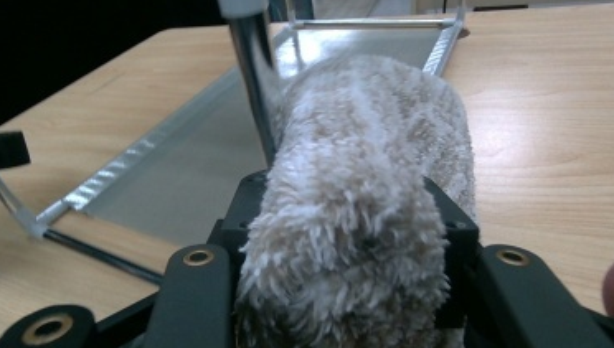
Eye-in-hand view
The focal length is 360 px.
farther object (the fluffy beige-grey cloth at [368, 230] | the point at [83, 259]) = point at [83, 259]
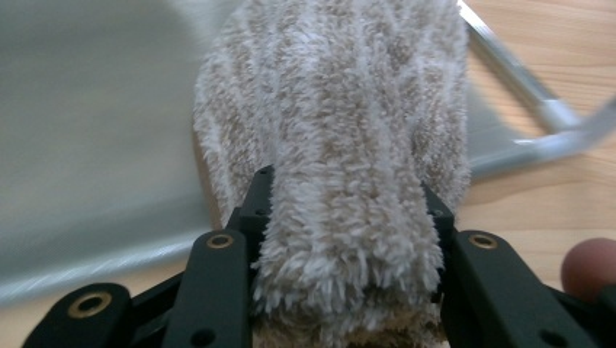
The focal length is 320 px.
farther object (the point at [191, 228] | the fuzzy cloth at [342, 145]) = point at [191, 228]
